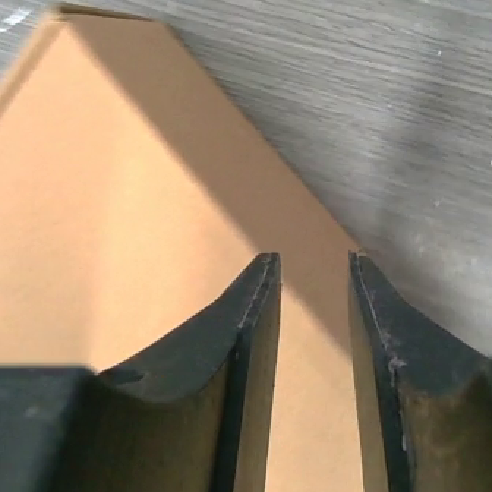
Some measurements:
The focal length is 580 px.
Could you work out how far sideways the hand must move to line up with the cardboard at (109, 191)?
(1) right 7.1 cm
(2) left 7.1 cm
(2) left 7.1 cm

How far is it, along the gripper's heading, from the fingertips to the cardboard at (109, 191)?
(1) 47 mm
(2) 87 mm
(1) 47 mm

